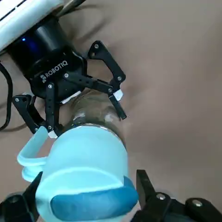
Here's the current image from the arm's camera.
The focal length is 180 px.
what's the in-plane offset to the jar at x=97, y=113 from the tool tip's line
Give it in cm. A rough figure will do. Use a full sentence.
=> Aligning the claw with the jar at x=97, y=113 in the gripper's frame takes 0 centimetres right and 5 centimetres up.
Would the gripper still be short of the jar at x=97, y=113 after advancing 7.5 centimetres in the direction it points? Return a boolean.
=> False
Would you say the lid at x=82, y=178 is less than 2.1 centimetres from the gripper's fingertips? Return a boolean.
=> False
